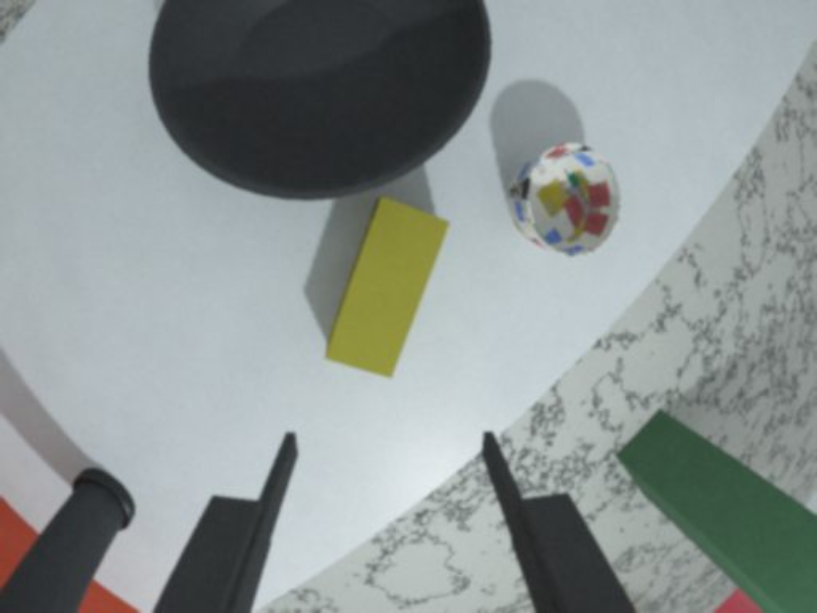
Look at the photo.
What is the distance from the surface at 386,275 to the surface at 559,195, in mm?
approximately 195 millimeters
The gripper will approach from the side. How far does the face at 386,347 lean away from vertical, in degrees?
approximately 90 degrees
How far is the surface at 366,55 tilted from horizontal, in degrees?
approximately 0 degrees
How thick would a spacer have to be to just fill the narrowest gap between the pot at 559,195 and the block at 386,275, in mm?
approximately 66 millimeters
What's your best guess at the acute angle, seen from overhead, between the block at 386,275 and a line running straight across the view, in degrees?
approximately 70 degrees
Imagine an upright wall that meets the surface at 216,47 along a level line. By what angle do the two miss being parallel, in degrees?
approximately 47 degrees
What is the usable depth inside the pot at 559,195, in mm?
approximately 51 millimeters
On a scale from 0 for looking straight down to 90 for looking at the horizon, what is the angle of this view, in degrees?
approximately 16 degrees
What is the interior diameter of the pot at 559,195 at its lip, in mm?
approximately 97 millimeters
